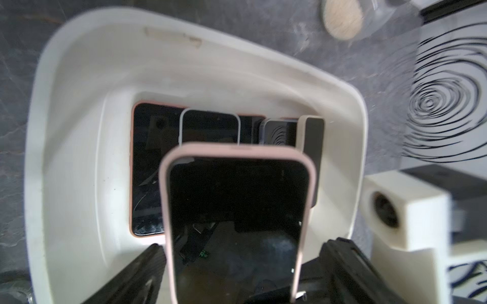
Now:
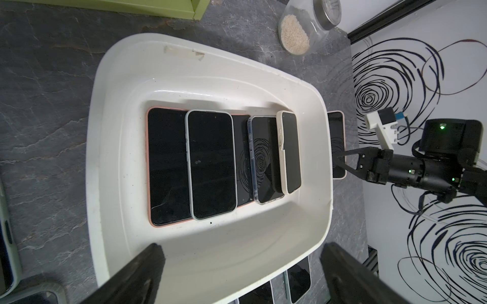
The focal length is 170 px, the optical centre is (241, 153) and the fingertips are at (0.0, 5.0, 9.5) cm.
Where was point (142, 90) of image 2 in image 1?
[130, 80]
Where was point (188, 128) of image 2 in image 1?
[182, 130]
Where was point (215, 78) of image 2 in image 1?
[221, 70]
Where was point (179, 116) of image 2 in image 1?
[173, 114]
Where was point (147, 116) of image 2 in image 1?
[133, 112]
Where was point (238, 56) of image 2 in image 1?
[252, 44]
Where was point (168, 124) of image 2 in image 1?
[158, 122]
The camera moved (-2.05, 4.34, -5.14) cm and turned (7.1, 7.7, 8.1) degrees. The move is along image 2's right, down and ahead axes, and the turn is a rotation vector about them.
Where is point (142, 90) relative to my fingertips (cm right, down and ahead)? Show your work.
Match in image 1: (130, 80)
Lens distortion: small
With the camera's turn undone = (130, 80) rotated by (-7.1, -7.7, -8.1) degrees = (91, 116)
Parallax in x = 91 − 142 = -51 px
Pixels from centre = 91 − 241 = -150 px
Depth = (focal length × move right − pixels from centre × move ahead) ÷ parallax = (170 × (-2.05) − (-150) × (-5.14)) ÷ (-51) = (-348.5 − 771) ÷ (-51) = -1119.5 ÷ (-51) = 22.0 cm
Right of the camera ≈ -12.8 cm
Down from the camera ≈ -7.6 cm
Offset = (right, down, depth) − fingertips = (-12.8, -7.6, 22.0) − (0.0, 5.0, 9.5) = (-12.8, -12.6, 12.5) cm
Between the fingers? no
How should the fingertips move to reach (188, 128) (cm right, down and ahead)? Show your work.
Match in image 1: (182, 130)
Lens distortion: small
With the camera's turn undone = (182, 130) rotated by (-7.1, -7.7, -8.1) degrees = (154, 161)
Parallax in x = 154 − 188 = -34 px
Pixels from centre = 154 − 241 = -87 px
Depth = (focal length × move right − pixels from centre × move ahead) ÷ parallax = (170 × (-2.05) − (-87) × (-5.14)) ÷ (-34) = (-348.5 − 447.18) ÷ (-34) = -795.68 ÷ (-34) = 23.4 cm
Right of the camera ≈ -7.4 cm
Down from the camera ≈ -3.2 cm
Offset = (right, down, depth) − fingertips = (-7.4, -3.2, 23.4) − (0.0, 5.0, 9.5) = (-7.4, -8.2, 13.9) cm
Between the fingers? no
